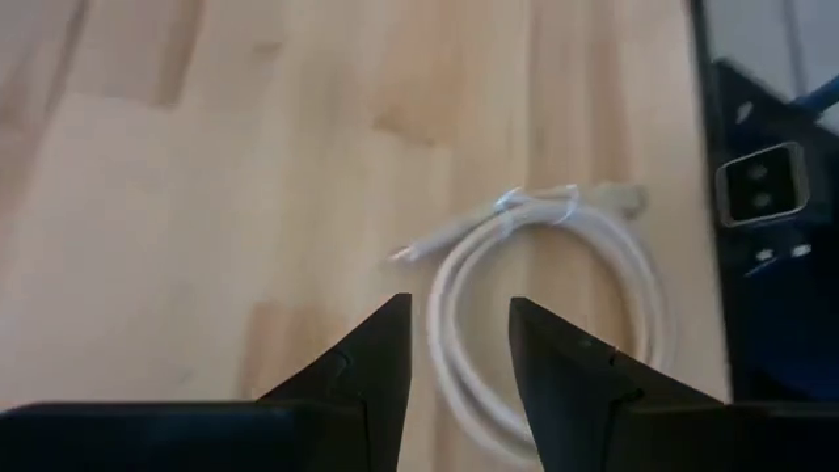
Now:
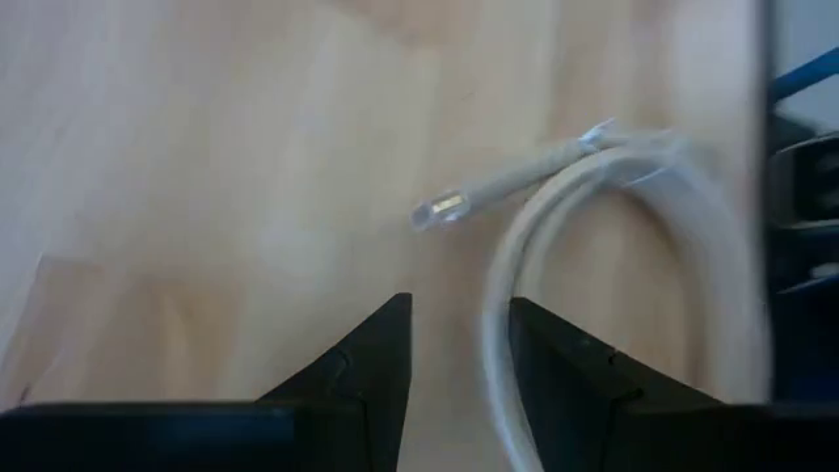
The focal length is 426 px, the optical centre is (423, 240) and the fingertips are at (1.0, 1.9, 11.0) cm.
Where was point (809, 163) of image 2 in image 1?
[740, 176]
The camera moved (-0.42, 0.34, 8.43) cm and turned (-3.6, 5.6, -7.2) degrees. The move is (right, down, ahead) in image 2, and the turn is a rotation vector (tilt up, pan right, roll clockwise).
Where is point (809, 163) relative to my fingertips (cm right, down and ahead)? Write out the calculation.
In image 1: (740, 176)
Lens distortion: small
With the camera's turn undone = (740, 176) rotated by (3.6, -5.6, 7.2) degrees = (688, 189)
Shift in x = 688 - 809 = -121 px
Pixels from centre = 688 - 423 = 265 px
Depth = (focal length · move right - pixels from centre · move ahead) / shift = (426 · (-0.42) - 265 · 8.43) / (-121) = (-178.92 - 2233.95) / (-121) = -2412.87 / (-121) = 19.9 cm
Right of the camera ≈ 18.3 cm
Down from the camera ≈ -3.7 cm
Offset = (right, down, depth) - fingertips = (18.3, -3.7, 19.9) - (1.0, 1.9, 11.0) = (17.3, -5.6, 8.9) cm
Is that point where the fingertips would close? no
